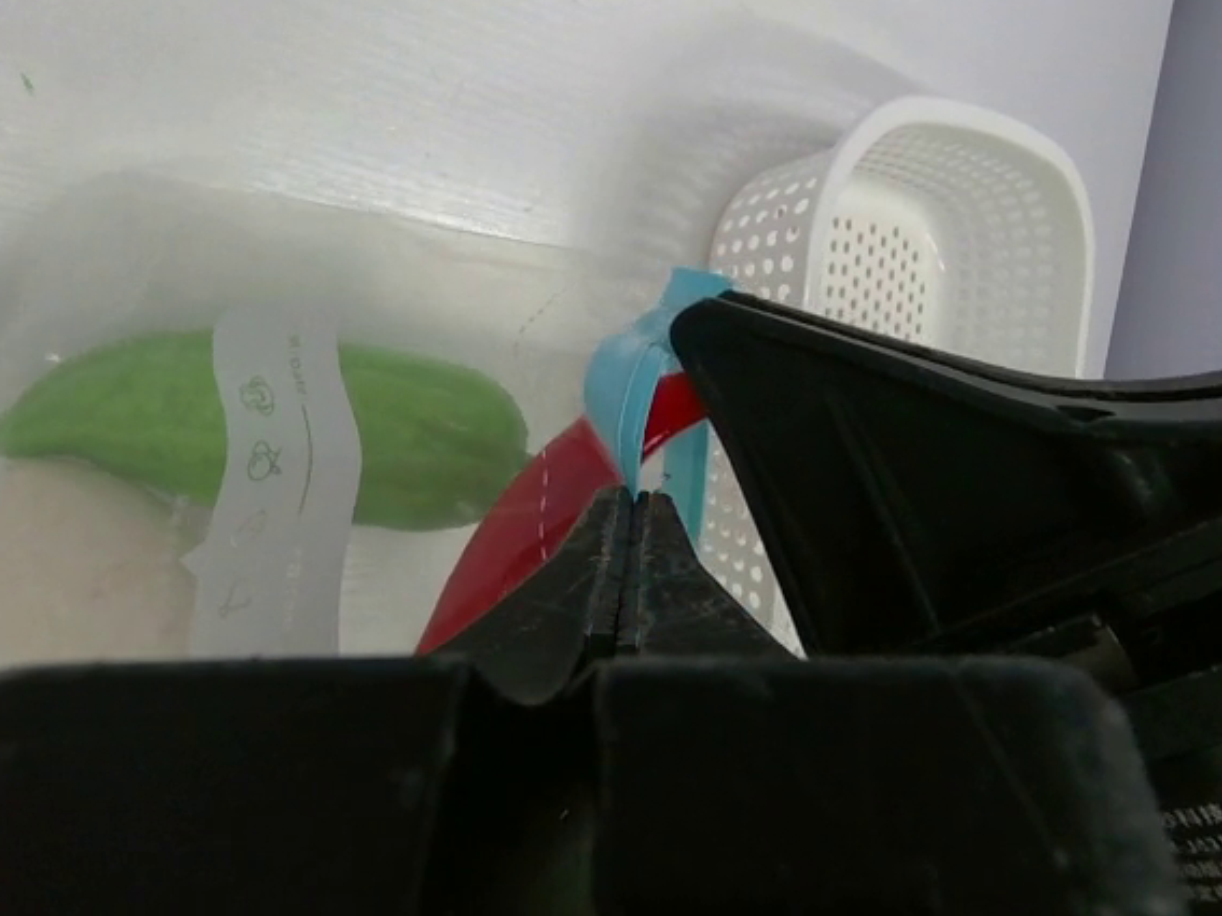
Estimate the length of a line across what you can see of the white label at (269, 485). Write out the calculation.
Actual span ≈ 4.5 cm
Opposite edges: (222, 479), (357, 497)
Span in the image = sqrt((357 - 222)^2 + (497 - 479)^2) = 136 px
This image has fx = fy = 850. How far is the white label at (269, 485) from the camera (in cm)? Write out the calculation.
Distance from the camera = focal length * actual span / span in the image = 850 * 4.5 / 136 = 28.1 cm
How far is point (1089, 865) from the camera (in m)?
0.030
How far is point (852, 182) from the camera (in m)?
0.437
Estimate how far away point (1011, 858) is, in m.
0.030
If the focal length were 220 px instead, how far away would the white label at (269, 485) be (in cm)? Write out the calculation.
Distance from the camera = focal length * actual span / span in the image = 220 * 4.5 / 136 = 7.3 cm
